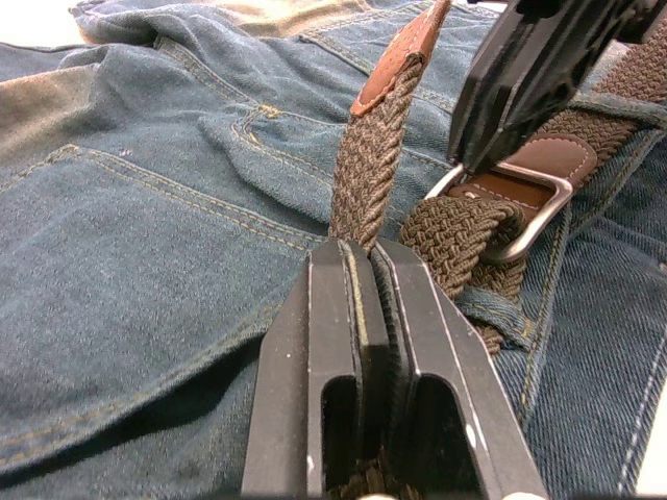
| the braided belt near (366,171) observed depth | 10.1 centimetres |
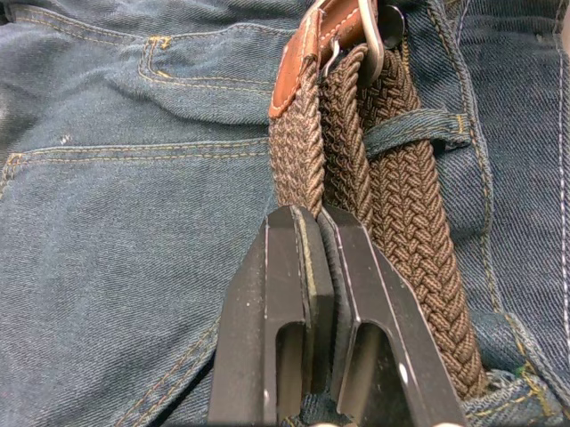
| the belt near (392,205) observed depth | 10.5 centimetres |
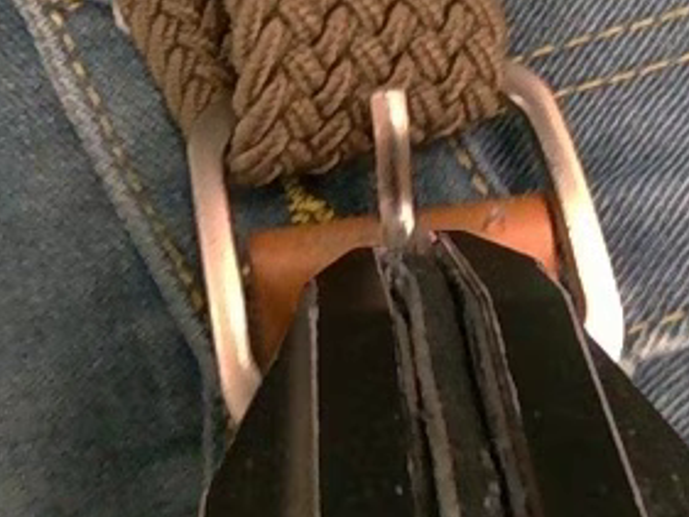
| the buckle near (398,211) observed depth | 9.7 centimetres |
